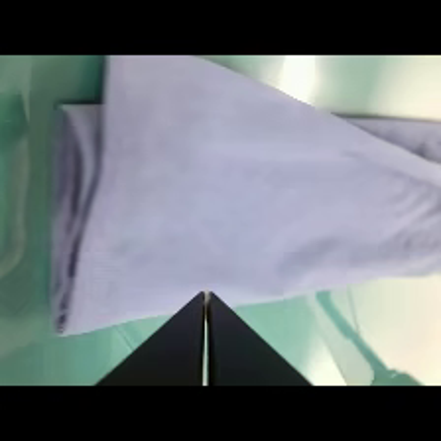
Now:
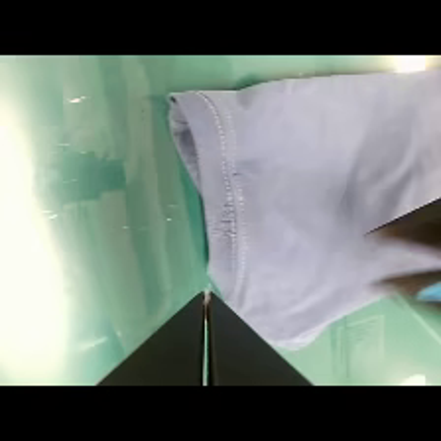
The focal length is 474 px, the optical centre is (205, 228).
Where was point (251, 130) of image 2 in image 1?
[226, 107]
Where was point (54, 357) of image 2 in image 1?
out of view
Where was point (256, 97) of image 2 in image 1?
[240, 69]
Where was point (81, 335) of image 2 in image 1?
out of view
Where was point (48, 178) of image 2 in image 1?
out of view
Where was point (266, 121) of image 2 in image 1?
[245, 100]
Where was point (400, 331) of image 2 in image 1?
[310, 338]
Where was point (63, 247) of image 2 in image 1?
out of view
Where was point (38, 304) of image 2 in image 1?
out of view
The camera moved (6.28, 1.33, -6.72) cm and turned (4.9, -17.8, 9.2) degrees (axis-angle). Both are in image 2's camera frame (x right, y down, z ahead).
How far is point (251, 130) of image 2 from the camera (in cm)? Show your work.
Match in image 1: (226, 107)
Lens distortion: small
Without the rotation = (226, 107) rotated by (-4.9, 17.8, -9.2) degrees = (360, 130)
Parallax in x = 360 − 251 = 109 px
Pixels from centre = 360 − 205 = 155 px
Depth = (focal length × move right − pixels from centre × move ahead) ÷ parallax = (474 × 6.28 − 155 × (-6.72)) ÷ 109 = (2976.72 − (-1041.6)) ÷ 109 = 4018.32 ÷ 109 = 36.9 cm
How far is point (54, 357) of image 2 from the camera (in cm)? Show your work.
Match in image 1: out of view, so can't triangulate
Depth ≈ 36.8 cm
